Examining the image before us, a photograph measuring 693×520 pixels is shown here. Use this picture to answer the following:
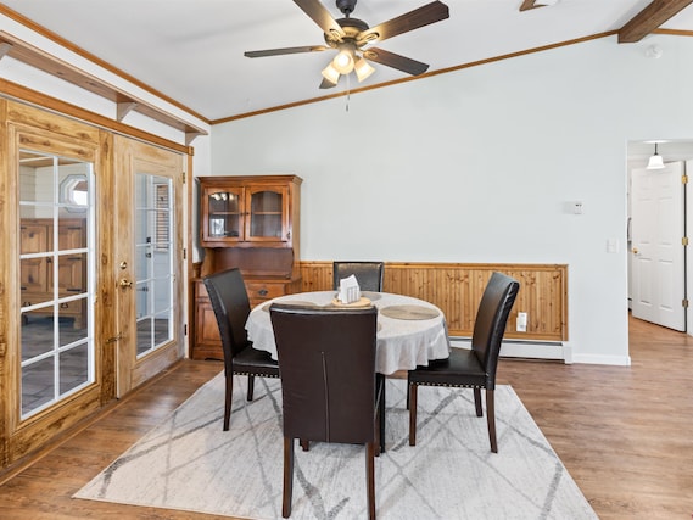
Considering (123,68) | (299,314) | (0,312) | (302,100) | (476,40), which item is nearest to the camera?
(299,314)

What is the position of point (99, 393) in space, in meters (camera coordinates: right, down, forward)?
(-1.68, 0.91, 2.93)

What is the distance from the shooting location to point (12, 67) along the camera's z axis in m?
2.19

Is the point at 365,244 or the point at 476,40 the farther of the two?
the point at 365,244

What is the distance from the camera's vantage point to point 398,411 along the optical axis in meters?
3.01

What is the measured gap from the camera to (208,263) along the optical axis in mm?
4438

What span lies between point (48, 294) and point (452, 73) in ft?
12.6

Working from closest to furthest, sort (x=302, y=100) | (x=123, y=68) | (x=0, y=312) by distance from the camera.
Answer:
(x=0, y=312), (x=123, y=68), (x=302, y=100)

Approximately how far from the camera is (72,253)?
2.69 metres

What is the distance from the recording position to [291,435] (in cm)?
190

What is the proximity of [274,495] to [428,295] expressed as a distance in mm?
2695

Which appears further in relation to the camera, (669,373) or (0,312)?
(669,373)

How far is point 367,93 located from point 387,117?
32cm

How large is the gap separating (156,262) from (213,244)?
2.21 ft

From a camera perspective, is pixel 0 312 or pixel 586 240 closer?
pixel 0 312

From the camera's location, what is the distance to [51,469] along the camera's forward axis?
7.34 ft

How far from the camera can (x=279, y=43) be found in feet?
10.2

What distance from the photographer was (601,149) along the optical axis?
4.12m

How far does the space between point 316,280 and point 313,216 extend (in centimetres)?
66

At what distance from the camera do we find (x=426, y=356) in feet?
7.52

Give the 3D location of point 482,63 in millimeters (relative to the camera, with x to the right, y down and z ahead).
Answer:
(1292, -1863, 4244)

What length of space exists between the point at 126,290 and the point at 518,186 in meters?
3.54

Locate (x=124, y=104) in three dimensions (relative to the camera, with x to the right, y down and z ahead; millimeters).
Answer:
(-1557, -1093, 3045)
